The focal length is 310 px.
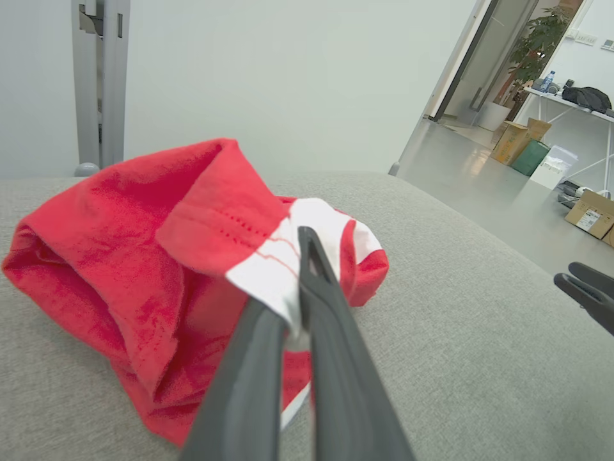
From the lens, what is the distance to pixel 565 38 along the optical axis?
2.813 m

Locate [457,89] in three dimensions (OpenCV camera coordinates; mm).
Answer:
(1740, -1628, 3636)

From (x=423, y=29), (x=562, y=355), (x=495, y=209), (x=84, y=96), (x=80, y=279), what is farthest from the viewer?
(x=495, y=209)

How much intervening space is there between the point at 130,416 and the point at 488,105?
15.483 feet

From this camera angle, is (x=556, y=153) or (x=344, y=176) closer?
(x=344, y=176)

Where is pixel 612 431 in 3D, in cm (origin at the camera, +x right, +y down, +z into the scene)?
(27.0, 17.7, 27.8)

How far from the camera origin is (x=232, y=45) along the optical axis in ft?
1.925

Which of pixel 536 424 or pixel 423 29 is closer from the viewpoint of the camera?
pixel 536 424

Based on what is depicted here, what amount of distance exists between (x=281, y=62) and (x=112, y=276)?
0.671 m

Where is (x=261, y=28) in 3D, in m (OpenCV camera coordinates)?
(-0.090, -0.405, 0.602)

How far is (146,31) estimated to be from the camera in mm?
486

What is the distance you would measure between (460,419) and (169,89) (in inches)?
25.22

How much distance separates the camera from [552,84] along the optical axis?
2909 millimetres

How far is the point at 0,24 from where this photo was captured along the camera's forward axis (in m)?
0.371

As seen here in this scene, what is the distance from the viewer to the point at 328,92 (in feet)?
2.632

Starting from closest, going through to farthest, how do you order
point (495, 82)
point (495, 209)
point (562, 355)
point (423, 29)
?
point (562, 355) → point (423, 29) → point (495, 209) → point (495, 82)

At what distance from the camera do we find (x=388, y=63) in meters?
0.872

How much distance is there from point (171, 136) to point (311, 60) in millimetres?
368

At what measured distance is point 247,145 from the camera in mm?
741

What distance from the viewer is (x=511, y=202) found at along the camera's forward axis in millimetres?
2300

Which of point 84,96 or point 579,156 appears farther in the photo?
point 579,156

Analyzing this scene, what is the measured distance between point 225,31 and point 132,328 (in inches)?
24.07

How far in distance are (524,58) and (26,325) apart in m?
4.697
